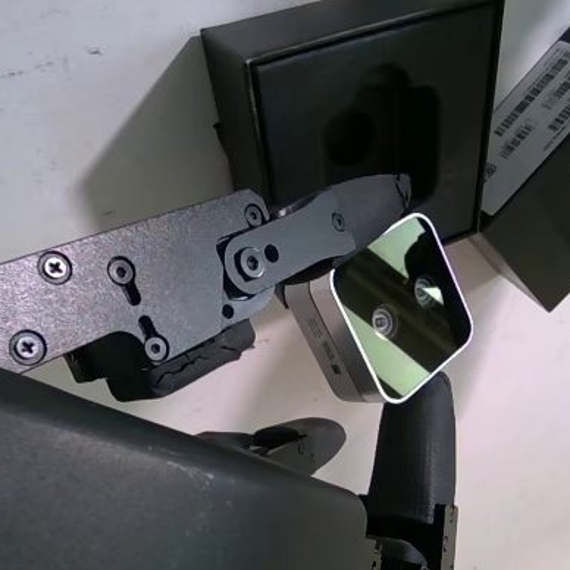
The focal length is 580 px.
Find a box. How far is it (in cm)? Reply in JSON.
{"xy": [340, 90], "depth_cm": 17.1}
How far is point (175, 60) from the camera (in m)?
0.179
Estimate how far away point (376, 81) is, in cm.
17.6
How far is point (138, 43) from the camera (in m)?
0.172
